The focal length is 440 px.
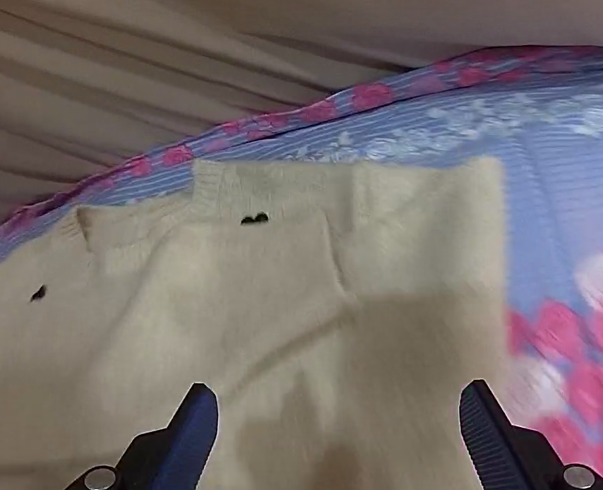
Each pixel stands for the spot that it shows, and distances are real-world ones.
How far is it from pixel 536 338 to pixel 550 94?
21.0 cm

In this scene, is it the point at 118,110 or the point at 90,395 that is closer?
the point at 90,395

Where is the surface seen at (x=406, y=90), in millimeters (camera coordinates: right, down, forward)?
(86, -133, 347)

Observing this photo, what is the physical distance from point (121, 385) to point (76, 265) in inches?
5.46

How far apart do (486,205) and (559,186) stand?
0.056 m

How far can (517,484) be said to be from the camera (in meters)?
0.068

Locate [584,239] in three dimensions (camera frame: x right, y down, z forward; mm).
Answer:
(164, -6, 217)

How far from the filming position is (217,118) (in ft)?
1.247

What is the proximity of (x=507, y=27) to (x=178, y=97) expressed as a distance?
264mm

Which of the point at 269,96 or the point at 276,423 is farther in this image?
the point at 269,96

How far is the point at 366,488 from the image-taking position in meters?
0.180

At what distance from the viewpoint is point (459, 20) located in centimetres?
25.5

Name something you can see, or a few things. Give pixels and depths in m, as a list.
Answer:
- sweater (266, 301): 0.259 m

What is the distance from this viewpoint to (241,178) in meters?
0.318

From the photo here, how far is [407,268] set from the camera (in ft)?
0.774

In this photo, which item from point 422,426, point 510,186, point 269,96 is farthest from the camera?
point 269,96

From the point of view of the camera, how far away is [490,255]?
0.224 metres

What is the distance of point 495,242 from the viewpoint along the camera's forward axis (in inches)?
8.92
